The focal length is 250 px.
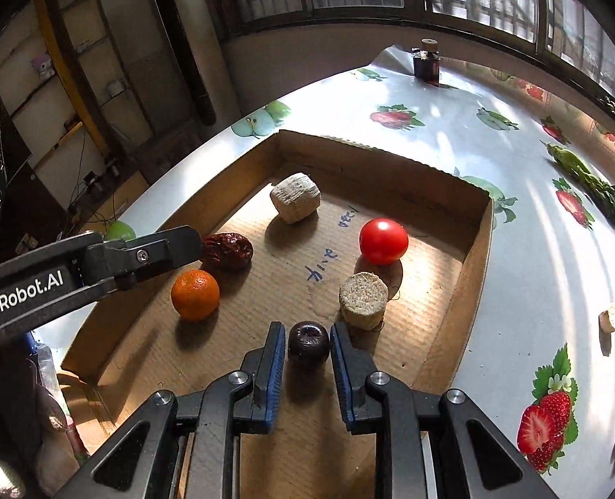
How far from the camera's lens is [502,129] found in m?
0.272

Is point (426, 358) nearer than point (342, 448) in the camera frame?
No

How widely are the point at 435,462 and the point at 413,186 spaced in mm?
184

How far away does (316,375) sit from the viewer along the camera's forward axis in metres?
0.130

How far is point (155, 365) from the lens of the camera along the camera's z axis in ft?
0.469

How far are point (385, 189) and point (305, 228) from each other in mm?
76

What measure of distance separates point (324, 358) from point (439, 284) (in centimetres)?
9.3

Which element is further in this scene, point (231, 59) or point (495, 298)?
point (231, 59)

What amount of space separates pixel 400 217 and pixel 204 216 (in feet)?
0.530

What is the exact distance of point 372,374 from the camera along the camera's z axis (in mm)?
77

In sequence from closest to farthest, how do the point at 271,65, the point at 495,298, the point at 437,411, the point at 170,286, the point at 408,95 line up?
the point at 437,411, the point at 495,298, the point at 170,286, the point at 408,95, the point at 271,65

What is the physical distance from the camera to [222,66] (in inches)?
54.10

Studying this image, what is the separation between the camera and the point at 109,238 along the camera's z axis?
207 mm

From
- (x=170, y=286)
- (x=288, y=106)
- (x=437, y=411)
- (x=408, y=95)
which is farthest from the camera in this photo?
(x=408, y=95)

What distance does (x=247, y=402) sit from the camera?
6.7cm

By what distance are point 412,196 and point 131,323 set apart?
0.835 ft

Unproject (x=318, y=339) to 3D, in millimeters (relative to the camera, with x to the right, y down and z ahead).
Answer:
(5, 41, 112)

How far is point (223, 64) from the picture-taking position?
4.526 feet

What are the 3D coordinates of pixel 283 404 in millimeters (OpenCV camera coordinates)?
(-13, 86, 122)

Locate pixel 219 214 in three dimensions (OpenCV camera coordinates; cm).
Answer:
(-7.9, -3.2, 21.6)

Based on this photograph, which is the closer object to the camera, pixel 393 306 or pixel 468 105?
pixel 393 306

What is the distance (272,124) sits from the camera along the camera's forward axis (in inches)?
11.73

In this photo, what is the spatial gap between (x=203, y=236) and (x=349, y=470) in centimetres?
20.6
